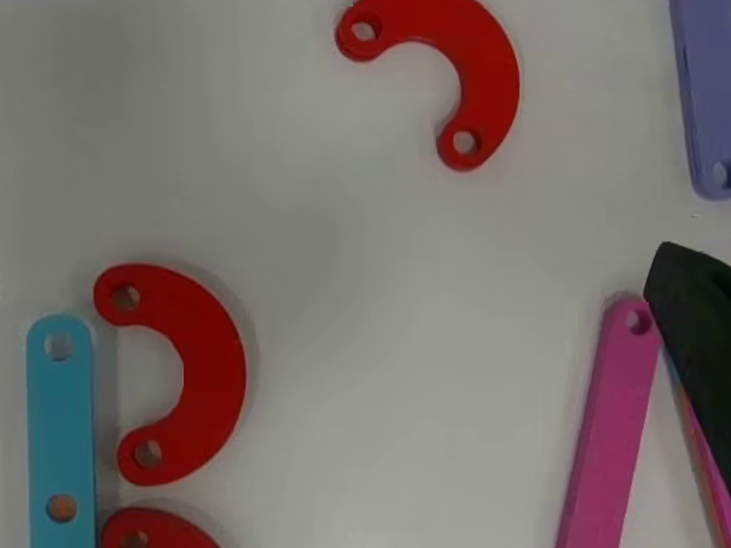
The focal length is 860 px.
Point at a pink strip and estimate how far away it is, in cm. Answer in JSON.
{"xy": [629, 341], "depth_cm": 28.3}
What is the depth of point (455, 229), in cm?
28.9
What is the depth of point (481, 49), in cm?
28.6
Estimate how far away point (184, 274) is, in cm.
28.2
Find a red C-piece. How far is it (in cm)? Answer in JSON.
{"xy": [418, 11], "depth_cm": 28.4}
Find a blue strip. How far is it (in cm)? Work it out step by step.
Position in the image: (60, 337)
Edges: (29, 510), (96, 508)
Apparent span = √((96 - 29)² + (510 - 508)²) = 67 px
Real span ≈ 2.1 cm
Depth = focal length · real span / apparent span = 860 · 2.1 / 67 = 27.0 cm
